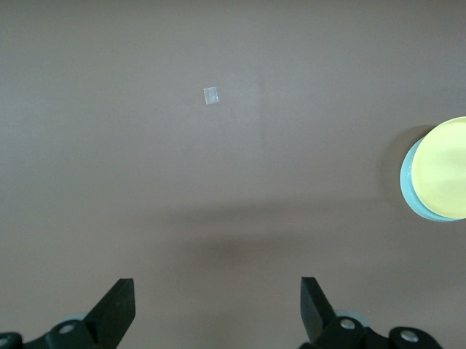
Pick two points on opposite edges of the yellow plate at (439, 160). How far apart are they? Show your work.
Physical size ≈ 16.2 cm
Edge pixels: (438, 126), (438, 214)
Size in pixels = 214 - 126 = 88 px
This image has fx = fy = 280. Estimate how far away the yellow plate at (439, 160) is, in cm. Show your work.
Distance = focal length * physical size / size in pixels = 280 * 16.2 / 88 = 51.5 cm
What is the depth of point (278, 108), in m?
0.53
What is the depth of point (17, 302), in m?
0.59
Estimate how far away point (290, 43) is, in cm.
52.0
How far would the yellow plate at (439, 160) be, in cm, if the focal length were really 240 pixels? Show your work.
Distance = focal length * physical size / size in pixels = 240 * 16.2 / 88 = 44.2 cm
